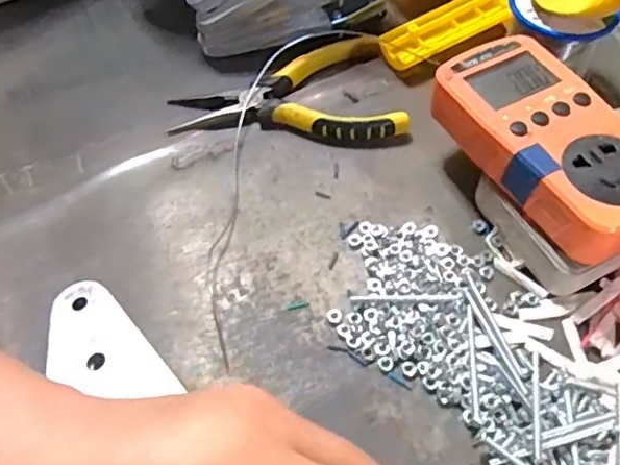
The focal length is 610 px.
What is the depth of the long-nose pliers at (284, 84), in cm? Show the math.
Opposite edges: (169, 130), (408, 128)
True size across the line of sight ≈ 15.9 cm
Size in pixels = √((408 - 169)² + (130 - 128)²) = 239 px
Distance from the camera = focal length · true size / size in pixels = 610 · 15.9 / 239 = 40.6 cm
